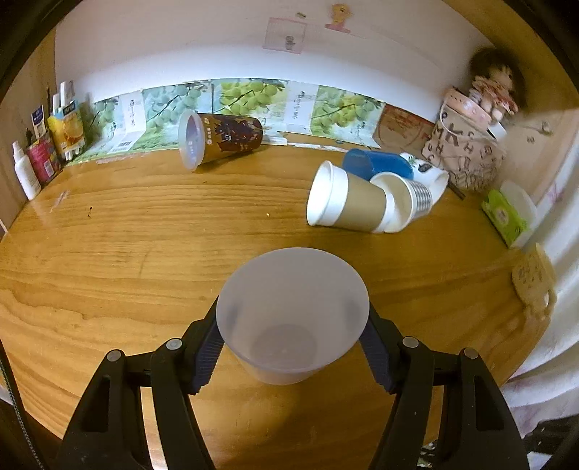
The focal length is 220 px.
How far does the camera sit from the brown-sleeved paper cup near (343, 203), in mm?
About 203 millimetres
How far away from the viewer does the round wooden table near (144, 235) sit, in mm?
About 204 millimetres
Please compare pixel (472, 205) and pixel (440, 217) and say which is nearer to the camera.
Pixel (440, 217)
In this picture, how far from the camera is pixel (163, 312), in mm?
About 160 millimetres
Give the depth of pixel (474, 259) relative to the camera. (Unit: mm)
About 266 millimetres
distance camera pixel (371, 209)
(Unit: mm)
About 213 millimetres
